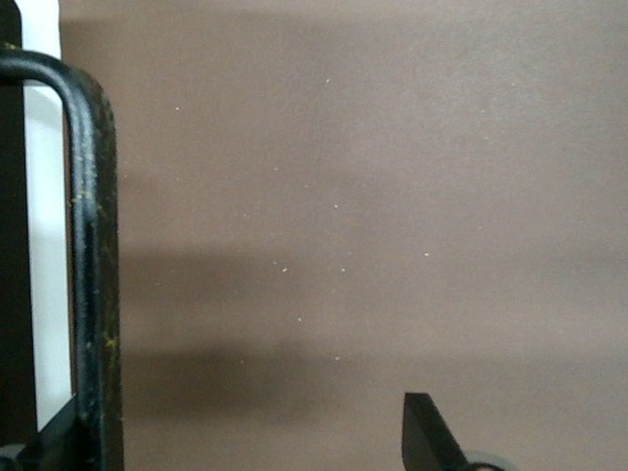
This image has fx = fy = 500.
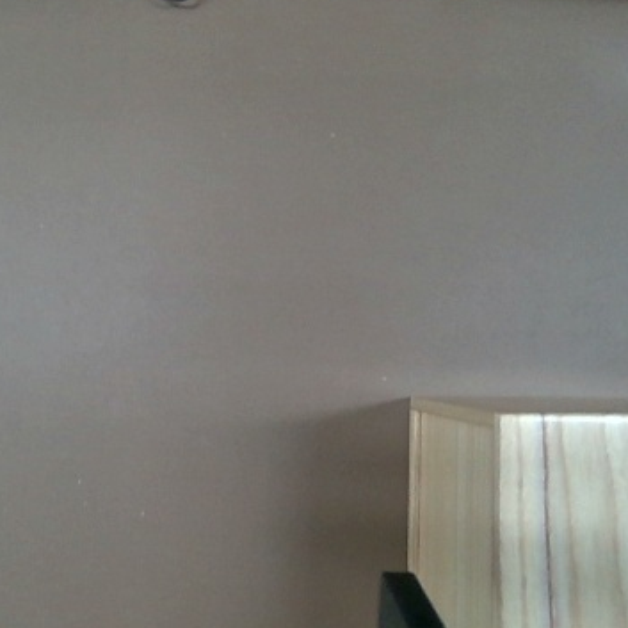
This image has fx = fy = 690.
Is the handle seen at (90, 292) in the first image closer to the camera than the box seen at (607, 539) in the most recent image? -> yep
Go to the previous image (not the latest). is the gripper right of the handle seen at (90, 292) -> yep
